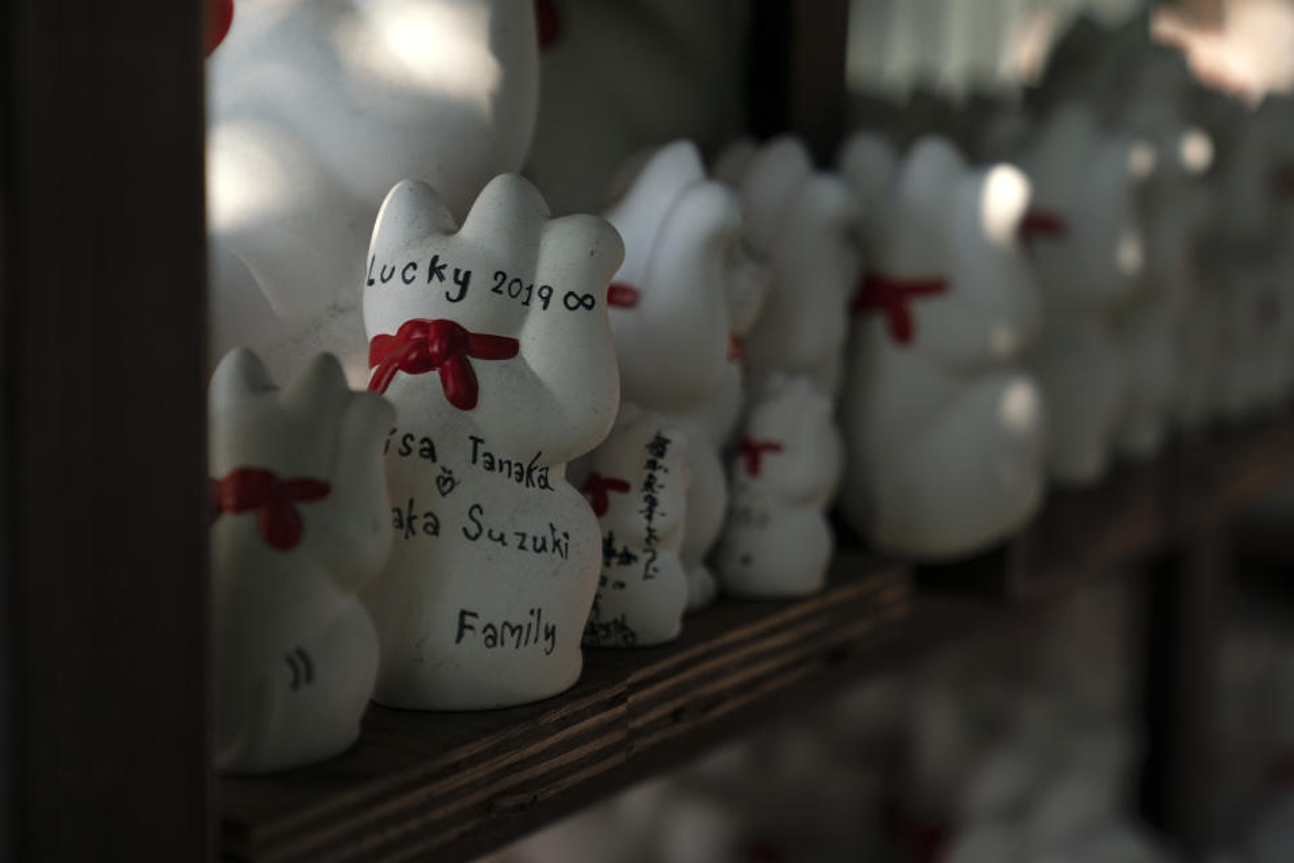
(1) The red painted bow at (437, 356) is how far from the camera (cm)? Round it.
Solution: 50 cm
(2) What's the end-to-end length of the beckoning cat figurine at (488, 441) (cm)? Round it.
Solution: 13 cm
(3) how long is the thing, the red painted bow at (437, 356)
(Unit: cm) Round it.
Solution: 4 cm
